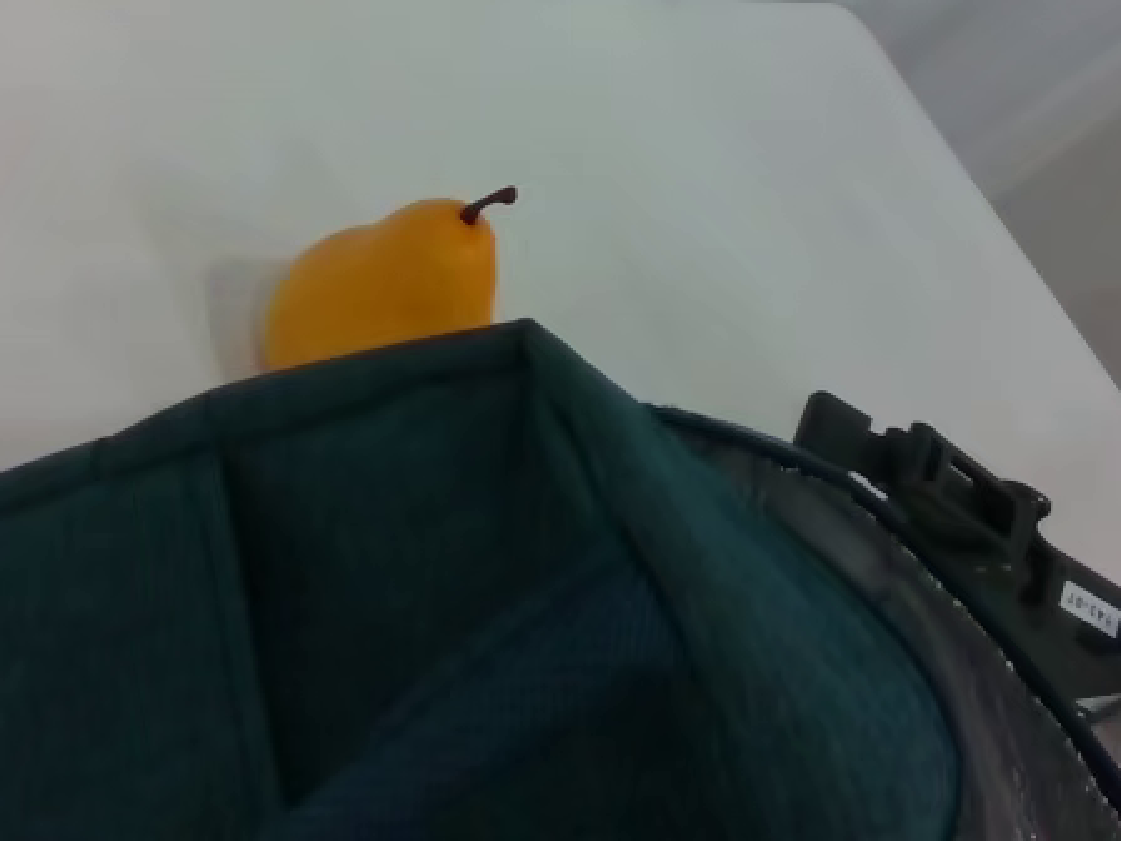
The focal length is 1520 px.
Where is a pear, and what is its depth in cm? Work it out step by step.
Position in the image: (379, 286)
Edges: (267, 303), (493, 256)
Size in pixels = √((493 - 267)² + (303 - 256)²) = 231 px
Real size ≈ 7.1 cm
Depth = focal length × real size / size in pixels = 1520 × 7.1 / 231 = 46.7 cm
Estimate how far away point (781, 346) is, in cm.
65.5
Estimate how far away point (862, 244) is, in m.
0.749
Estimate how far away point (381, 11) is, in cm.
60.6
